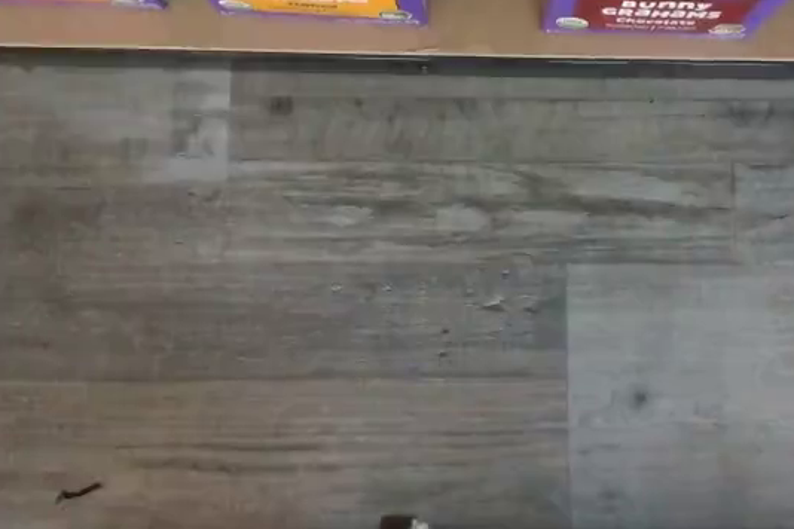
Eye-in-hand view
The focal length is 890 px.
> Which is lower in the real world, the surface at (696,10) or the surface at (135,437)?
The surface at (135,437).
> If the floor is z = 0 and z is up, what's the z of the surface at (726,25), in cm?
10.3 centimetres.
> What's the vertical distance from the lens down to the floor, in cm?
65.3 centimetres.
